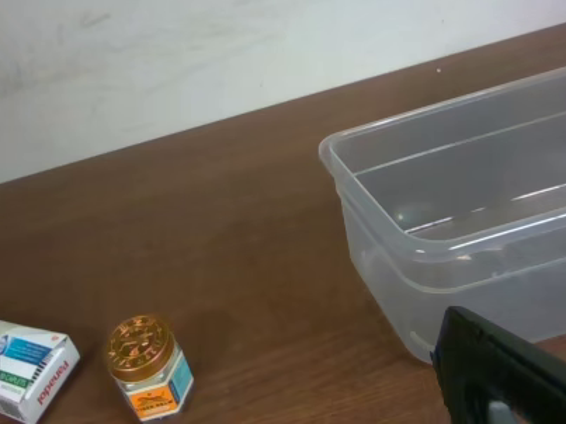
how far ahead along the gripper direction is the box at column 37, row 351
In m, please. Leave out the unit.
0.148
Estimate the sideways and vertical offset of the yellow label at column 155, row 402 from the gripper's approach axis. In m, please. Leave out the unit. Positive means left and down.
(0.038, 0.163)
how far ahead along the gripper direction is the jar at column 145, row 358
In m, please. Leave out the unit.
0.110
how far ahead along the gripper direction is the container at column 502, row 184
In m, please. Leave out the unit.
0.238
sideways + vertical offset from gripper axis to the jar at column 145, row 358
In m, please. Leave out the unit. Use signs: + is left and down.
(0.041, 0.132)
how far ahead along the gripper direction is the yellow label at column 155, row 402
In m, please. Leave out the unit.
0.106
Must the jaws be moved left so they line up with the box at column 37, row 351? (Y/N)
Y
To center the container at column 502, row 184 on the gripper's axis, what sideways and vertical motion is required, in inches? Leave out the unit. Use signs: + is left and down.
(-8.5, 3.5)
